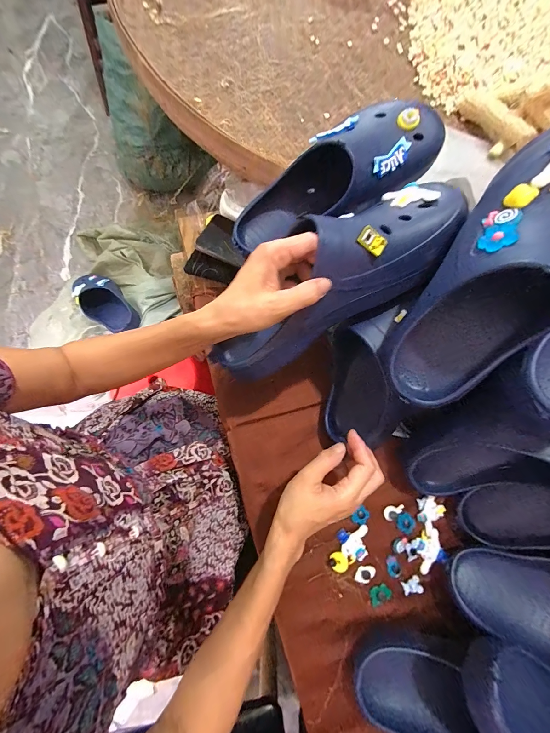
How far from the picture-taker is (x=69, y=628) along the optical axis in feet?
0.70

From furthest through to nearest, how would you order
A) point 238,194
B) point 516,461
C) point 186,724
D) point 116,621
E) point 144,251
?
point 144,251, point 238,194, point 516,461, point 186,724, point 116,621

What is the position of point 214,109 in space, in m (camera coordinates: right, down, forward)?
(-0.109, -0.465, 0.540)

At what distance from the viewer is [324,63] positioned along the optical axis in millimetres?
592

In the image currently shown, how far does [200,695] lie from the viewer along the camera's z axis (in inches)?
11.53

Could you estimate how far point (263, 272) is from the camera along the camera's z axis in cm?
25.7

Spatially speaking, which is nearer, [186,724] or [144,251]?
[186,724]

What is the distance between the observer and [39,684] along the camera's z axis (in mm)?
181

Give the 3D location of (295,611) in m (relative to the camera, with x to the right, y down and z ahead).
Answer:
(0.028, 0.323, 0.393)

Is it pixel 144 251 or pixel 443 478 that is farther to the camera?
pixel 144 251

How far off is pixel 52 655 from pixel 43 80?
107.30 inches

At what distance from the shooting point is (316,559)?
1.339 feet

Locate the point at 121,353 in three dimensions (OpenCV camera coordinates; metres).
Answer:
(-0.162, -0.014, 0.315)

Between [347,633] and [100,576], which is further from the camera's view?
[347,633]

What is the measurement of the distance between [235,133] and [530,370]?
1.897 feet

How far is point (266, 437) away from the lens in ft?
1.48

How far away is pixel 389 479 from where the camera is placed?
0.43 m

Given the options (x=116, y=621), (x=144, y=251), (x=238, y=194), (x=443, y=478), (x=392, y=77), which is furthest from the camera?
(x=144, y=251)

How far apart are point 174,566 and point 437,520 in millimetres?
370

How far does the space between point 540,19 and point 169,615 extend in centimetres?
128.8

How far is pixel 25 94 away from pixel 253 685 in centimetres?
281.5

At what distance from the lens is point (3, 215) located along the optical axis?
4.450ft

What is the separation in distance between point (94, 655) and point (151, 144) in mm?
1474
